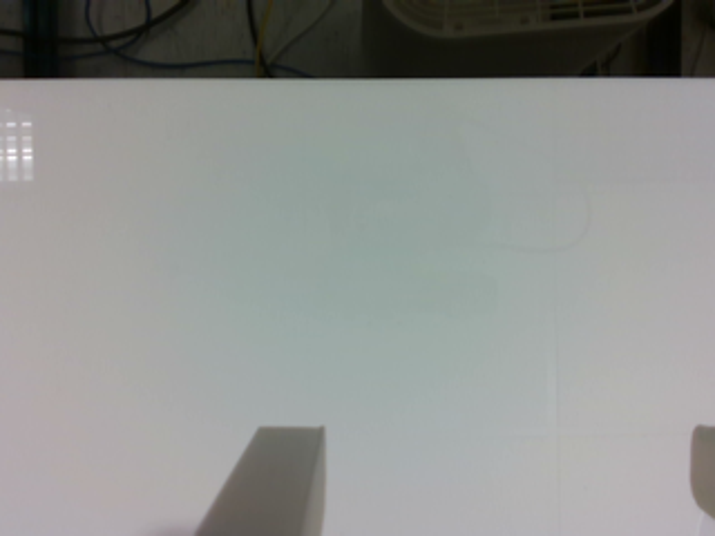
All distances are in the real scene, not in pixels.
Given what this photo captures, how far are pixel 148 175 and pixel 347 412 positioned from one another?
0.469ft

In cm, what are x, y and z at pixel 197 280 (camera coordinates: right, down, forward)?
(-7.5, 0.6, 31.8)

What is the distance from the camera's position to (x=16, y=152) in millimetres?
318

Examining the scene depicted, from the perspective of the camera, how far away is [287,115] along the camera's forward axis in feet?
1.044

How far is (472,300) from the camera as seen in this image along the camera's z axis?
1.046ft

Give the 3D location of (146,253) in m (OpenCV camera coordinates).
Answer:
(-0.098, -0.006, 0.317)

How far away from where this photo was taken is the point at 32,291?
1.047 feet

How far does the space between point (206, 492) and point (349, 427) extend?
0.073m

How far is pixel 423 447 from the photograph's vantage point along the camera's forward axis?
1.055ft

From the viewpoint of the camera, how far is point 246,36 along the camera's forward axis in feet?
3.449

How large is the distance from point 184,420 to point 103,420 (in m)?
0.037

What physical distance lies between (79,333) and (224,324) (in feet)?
0.218

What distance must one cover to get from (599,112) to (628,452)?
159mm

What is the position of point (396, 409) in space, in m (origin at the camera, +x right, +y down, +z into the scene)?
(0.018, 0.067, 0.321)

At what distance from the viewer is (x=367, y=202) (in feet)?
1.040

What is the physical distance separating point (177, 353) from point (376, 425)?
0.098 metres

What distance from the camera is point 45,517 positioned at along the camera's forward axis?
0.322m

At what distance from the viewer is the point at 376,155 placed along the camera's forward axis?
31.7cm
